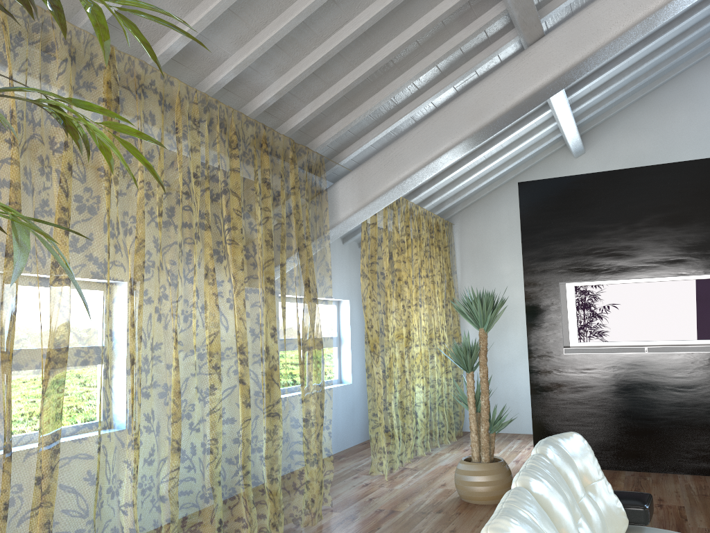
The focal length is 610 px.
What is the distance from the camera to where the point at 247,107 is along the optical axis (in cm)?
389

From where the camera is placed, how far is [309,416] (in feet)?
40.5

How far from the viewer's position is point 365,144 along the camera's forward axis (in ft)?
16.3

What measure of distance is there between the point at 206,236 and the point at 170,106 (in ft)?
13.9

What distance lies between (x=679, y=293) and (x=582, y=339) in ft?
2.83

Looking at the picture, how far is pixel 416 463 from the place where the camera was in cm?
579

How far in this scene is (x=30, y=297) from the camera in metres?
7.17

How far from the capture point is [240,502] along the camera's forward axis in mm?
7294

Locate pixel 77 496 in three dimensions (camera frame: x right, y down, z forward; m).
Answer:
(-2.97, 2.46, 6.57)

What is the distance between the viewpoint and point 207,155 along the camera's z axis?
11742 millimetres

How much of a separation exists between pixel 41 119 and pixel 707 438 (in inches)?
239

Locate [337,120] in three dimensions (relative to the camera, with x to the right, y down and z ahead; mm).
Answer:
(-131, -1083, 4562)

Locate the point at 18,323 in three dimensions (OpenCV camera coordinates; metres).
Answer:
(-3.84, 0.64, 7.01)

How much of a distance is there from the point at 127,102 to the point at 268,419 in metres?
6.01

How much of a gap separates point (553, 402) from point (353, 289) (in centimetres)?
255

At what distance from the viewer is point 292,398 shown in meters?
8.84

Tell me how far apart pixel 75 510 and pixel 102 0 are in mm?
6782

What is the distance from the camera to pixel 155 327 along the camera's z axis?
6.98 meters

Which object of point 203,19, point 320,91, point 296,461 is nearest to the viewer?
point 203,19

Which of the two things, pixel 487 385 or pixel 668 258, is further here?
pixel 668 258

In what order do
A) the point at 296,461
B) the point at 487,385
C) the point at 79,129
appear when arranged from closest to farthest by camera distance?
the point at 79,129 → the point at 487,385 → the point at 296,461

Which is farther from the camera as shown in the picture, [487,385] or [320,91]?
[487,385]

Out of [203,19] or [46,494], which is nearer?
[203,19]
